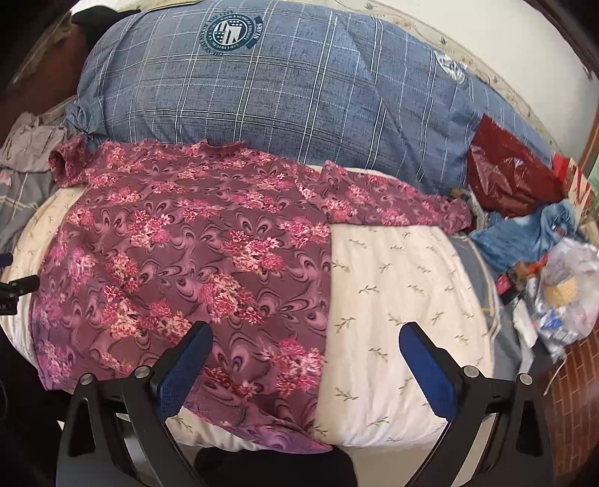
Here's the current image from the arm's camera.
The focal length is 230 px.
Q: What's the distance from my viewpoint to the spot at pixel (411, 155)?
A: 42.3 centimeters.
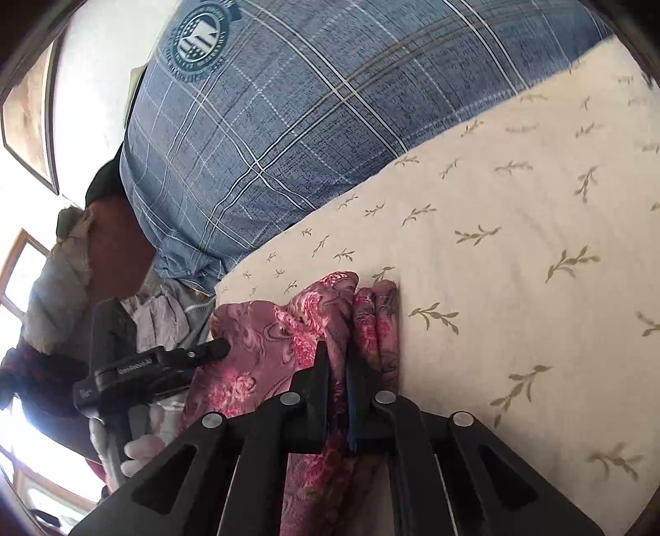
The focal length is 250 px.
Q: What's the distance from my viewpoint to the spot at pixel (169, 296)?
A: 43.2 centimeters.
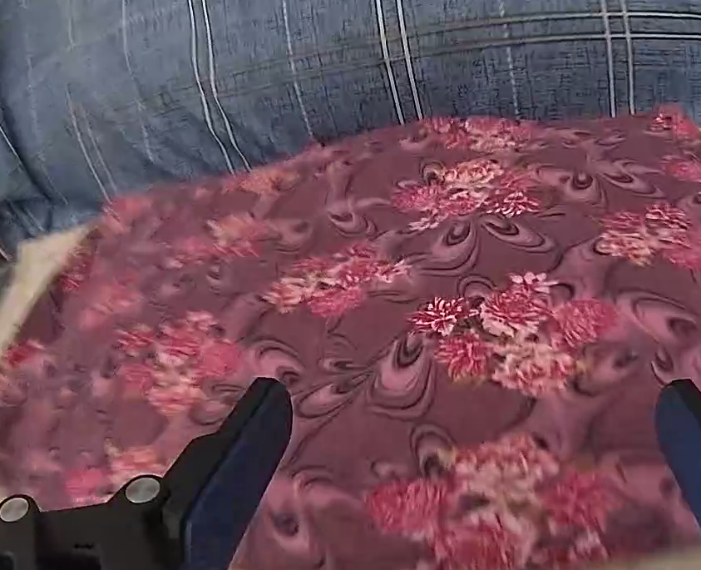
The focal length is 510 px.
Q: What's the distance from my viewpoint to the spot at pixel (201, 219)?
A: 32.4 centimeters.
